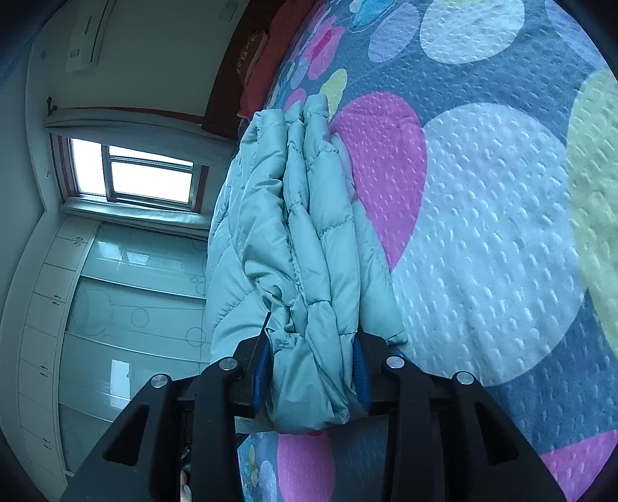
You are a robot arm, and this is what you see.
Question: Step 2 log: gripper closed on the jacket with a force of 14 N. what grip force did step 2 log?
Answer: 14 N

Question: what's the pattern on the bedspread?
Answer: large multicoloured petals or dots

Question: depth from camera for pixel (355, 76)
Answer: 6.6 inches

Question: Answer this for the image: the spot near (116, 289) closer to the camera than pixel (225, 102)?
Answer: No

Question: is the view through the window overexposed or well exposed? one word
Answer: overexposed

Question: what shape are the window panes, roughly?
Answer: roughly rectangular

